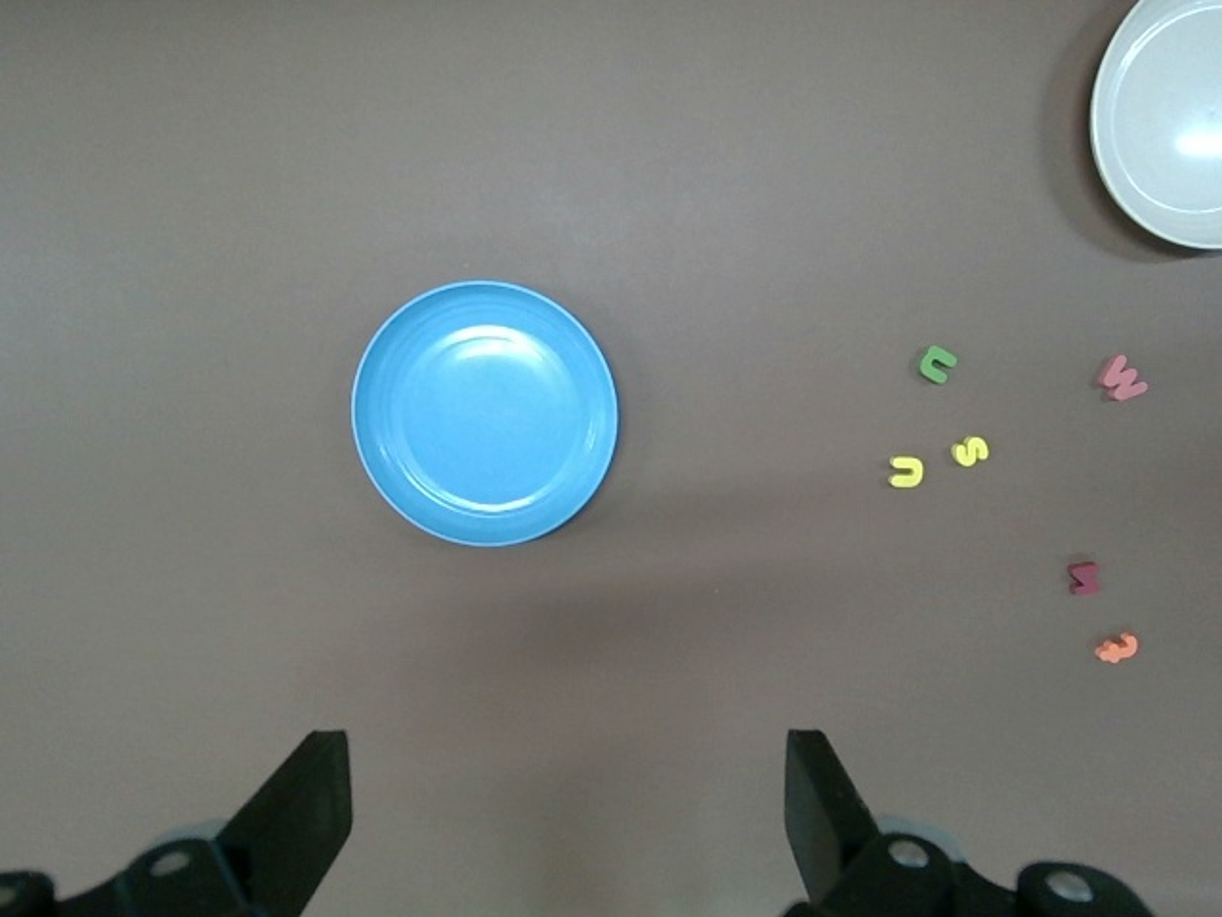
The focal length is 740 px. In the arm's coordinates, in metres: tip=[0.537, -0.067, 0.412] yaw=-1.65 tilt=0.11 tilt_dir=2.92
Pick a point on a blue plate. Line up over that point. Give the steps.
Blue plate: at (485, 415)
Where the gripper would land: (611, 447)
Gap right in the picture ~ -0.095 m
Gap up in the picture ~ 0.024 m
Picture right, in the arm's axes = (cos(yaw), sin(yaw)) = (cos(-1.65), sin(-1.65)) = (-0.079, -0.997)
Picture up, in the arm's axes = (-sin(yaw), cos(yaw)) = (0.997, -0.079)
Move = gap right * picture right + gap up * picture up = -0.095 * (-0.079, -0.997) + 0.024 * (0.997, -0.079) = (0.031, 0.093) m
Goal = tip + move = (0.537, -0.067) + (0.031, 0.093) = (0.568, 0.026) m
Distance to move = sqrt(0.031**2 + 0.093**2) = 0.098 m
Lined up before the move (within 0.02 m)? 0.098 >= 0.02, so no
